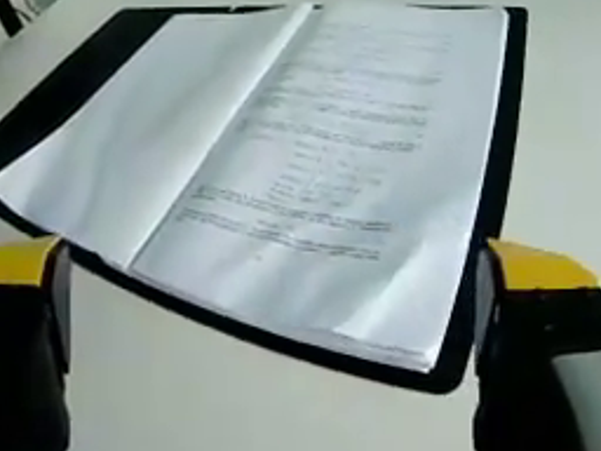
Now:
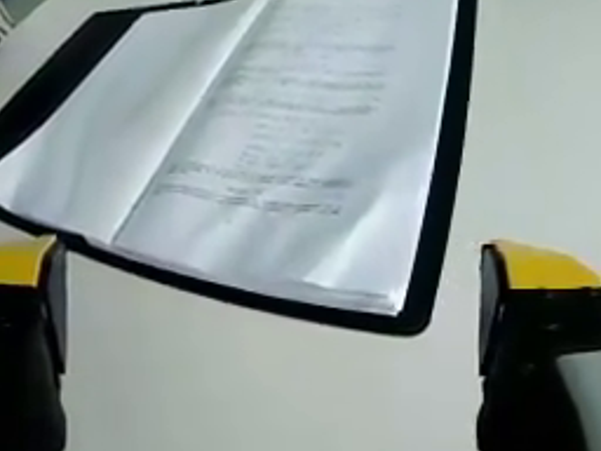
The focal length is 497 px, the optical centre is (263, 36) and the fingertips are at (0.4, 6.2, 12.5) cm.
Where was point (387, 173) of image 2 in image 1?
[429, 220]
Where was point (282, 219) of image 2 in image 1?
[316, 260]
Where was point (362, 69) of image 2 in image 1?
[406, 101]
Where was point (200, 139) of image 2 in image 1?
[230, 163]
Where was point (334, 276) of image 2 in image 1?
[367, 327]
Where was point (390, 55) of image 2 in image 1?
[436, 88]
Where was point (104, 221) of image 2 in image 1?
[122, 242]
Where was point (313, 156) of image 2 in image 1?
[350, 193]
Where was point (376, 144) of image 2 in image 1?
[418, 186]
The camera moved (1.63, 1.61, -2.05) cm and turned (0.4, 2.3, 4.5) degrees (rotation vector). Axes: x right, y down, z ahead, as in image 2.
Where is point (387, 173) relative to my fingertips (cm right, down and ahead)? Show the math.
Same point in image 1: (429, 220)
Lens distortion: too large to triangulate
Depth ≈ 26.2 cm
Right of the camera ≈ 6.9 cm
Down from the camera ≈ 7.6 cm
Offset = (right, down, depth) - fingertips = (6.9, 7.6, 26.2) - (0.4, 6.2, 12.5) = (6.5, 1.4, 13.7) cm
Between the fingers? no
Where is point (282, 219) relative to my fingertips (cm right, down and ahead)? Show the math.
Same point in image 1: (316, 260)
Lens distortion: too large to triangulate
Depth ≈ 26.3 cm
Right of the camera ≈ 1.1 cm
Down from the camera ≈ 10.2 cm
Offset = (right, down, depth) - fingertips = (1.1, 10.2, 26.3) - (0.4, 6.2, 12.5) = (0.7, 4.0, 13.8) cm
Between the fingers? no
